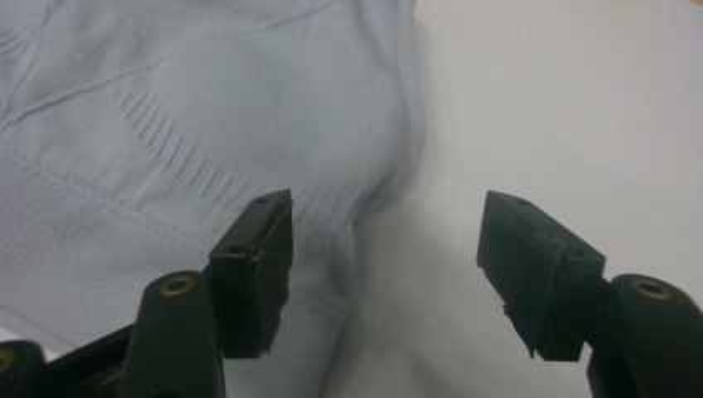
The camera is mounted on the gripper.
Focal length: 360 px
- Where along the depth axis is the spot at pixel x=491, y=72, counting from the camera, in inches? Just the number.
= 8.8
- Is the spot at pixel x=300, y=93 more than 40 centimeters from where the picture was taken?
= no
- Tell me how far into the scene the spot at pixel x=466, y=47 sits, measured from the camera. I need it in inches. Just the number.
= 9.2
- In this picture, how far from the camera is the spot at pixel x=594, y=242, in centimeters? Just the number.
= 16.9
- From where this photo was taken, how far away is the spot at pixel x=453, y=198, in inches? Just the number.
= 6.9
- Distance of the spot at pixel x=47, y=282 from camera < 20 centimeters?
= yes
